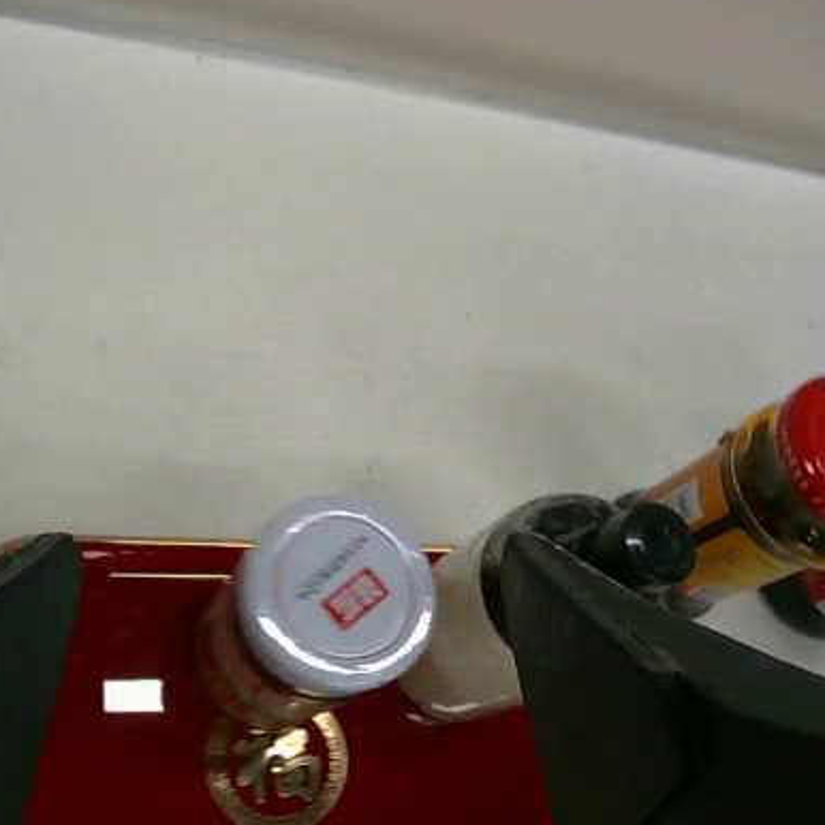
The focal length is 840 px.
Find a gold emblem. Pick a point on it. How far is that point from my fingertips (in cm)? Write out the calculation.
Where the fingertips would meet: at (286, 553), depth ≈ 14.9 cm
Gold emblem: at (274, 781), depth ≈ 31.7 cm
Forward = object depth - fingertip depth = 31.7 - 14.9 = 16.8 cm
Right of the fingertips ≈ -1.0 cm
Down from the fingertips ≈ 10.6 cm
Total distance = √(forward² + right² + down²) = √(16.8² + (-1.0)² + 10.6²) = 19.9 cm
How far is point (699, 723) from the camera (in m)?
0.072
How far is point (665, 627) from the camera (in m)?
0.096
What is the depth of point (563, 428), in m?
0.435
